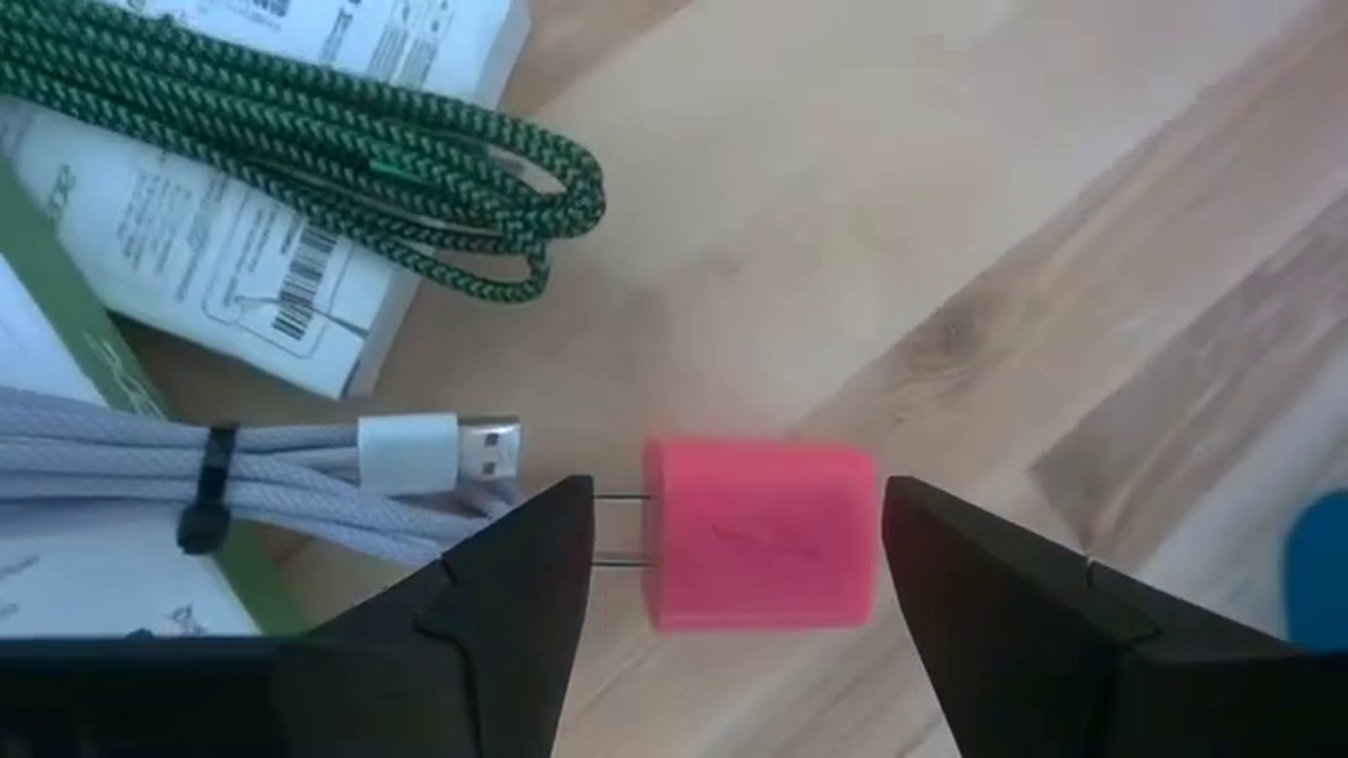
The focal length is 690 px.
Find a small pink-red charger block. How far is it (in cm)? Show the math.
Position in the image: (759, 533)
Opposite edges: (761, 441), (761, 628)
Span in pixels = 628 − 441 = 187 px
Real span ≈ 3.2 cm
Depth = focal length × real span / span in pixels = 690 × 3.2 / 187 = 11.8 cm
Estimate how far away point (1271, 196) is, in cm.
17.1
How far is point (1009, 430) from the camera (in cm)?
15.9
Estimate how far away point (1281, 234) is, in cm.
17.1
